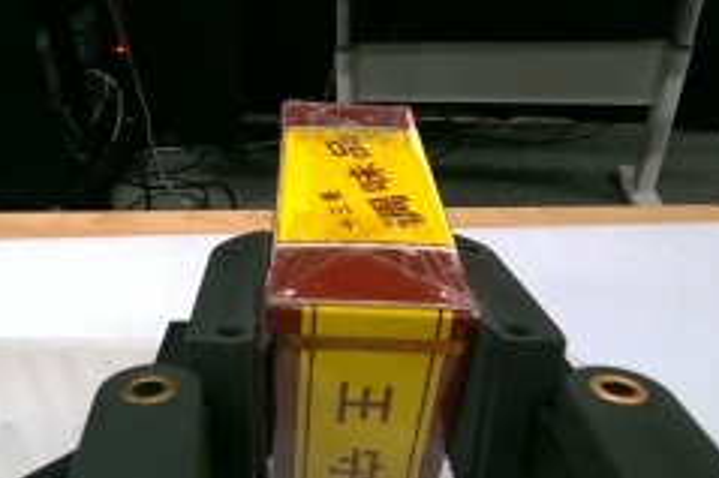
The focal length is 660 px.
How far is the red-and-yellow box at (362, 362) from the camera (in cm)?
8.2
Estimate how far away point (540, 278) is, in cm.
37.1
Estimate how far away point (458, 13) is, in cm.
168.1
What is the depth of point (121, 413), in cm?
6.7
